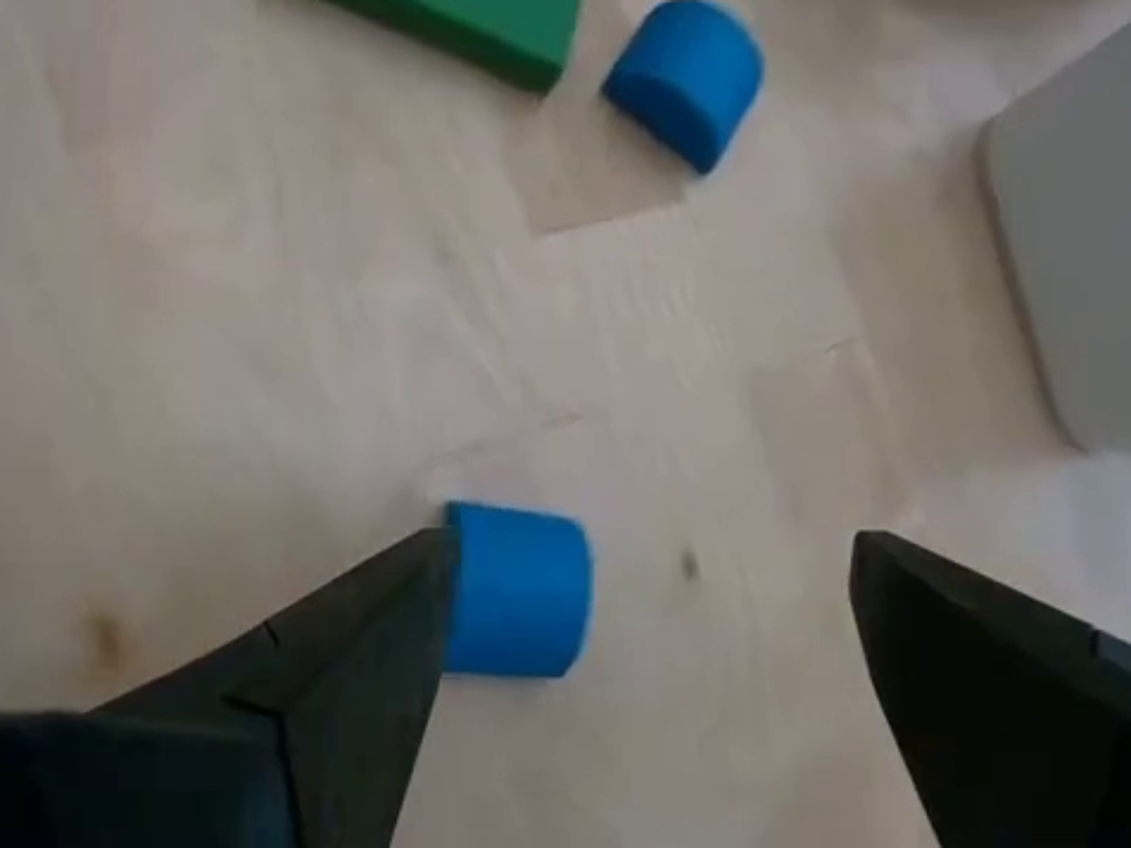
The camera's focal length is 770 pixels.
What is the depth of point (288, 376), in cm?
16.6
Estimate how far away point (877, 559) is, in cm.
9.5
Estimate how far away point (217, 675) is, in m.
0.06
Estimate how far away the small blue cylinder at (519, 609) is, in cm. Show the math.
Real span ≈ 3.5 cm
Edges: (518, 676), (521, 510)
Apparent span = √((521 − 518)² + (676 − 510)²) = 166 px
Distance from the camera = focal length × real span / apparent span = 770 × 3.5 / 166 = 16.2 cm
